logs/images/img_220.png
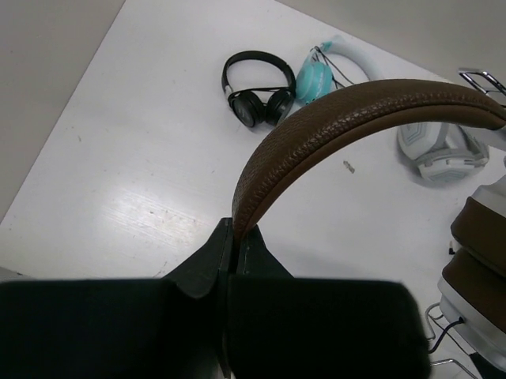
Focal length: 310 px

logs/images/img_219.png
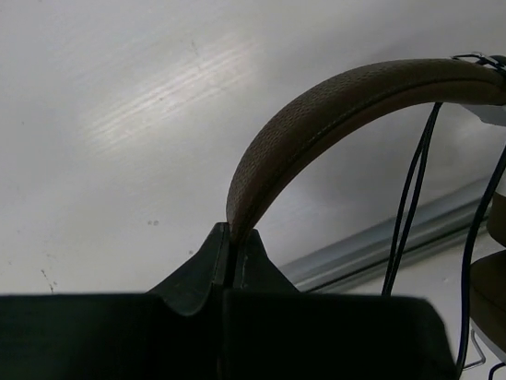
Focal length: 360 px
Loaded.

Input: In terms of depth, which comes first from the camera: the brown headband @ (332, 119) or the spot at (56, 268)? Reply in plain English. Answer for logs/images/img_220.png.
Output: The brown headband @ (332, 119).
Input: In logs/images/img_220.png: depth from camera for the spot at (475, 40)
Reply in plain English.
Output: 0.633 metres.
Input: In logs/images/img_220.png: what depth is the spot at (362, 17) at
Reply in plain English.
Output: 0.666 metres.
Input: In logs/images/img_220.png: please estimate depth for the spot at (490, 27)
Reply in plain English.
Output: About 0.601 metres.
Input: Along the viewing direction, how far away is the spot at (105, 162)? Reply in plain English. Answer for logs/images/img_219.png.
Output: Close to 0.286 metres.
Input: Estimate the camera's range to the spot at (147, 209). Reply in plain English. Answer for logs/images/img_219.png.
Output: About 0.297 metres.
